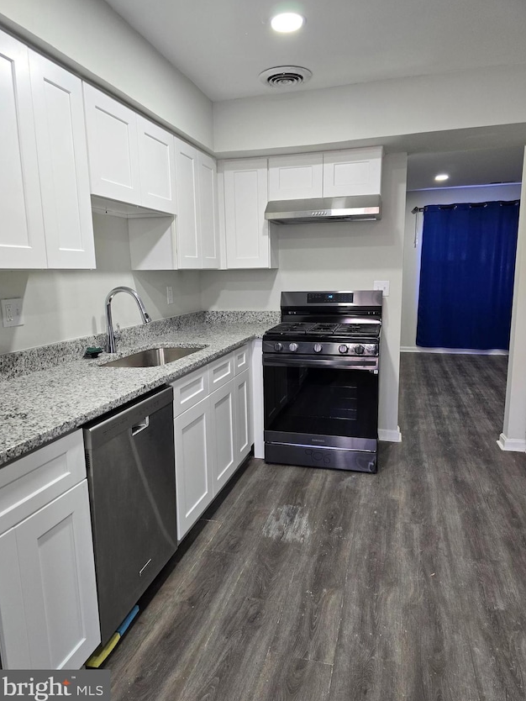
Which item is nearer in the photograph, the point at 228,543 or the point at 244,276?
the point at 228,543

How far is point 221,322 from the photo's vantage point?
3671 mm

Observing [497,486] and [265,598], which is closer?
[265,598]

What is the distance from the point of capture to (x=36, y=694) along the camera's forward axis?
3.87ft

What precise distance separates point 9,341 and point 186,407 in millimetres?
797

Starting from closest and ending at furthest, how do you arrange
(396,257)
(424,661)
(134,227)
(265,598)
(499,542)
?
(424,661) < (265,598) < (499,542) < (134,227) < (396,257)

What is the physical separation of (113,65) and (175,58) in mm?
583

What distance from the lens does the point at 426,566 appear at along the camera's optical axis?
2.00 meters

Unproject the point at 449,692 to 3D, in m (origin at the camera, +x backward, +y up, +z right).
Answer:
(-1.40, -1.09, 0.59)

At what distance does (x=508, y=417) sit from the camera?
3.23 metres

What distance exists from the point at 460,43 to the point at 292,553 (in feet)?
8.84

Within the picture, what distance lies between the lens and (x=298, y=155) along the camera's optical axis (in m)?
3.07

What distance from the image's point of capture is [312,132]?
2.87 metres

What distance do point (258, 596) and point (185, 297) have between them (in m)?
2.25

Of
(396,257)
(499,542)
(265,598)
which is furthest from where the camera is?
(396,257)

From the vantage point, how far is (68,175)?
5.64 feet

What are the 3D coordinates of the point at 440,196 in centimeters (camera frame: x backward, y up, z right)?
(-638, 223, 257)

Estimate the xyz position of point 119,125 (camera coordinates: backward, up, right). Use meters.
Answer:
(-2.04, 1.04, -0.66)

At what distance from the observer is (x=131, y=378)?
5.86 ft

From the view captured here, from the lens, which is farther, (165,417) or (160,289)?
(160,289)

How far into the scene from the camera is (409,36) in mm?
2199

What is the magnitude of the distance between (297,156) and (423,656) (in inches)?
113

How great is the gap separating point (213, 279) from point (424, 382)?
9.35 feet
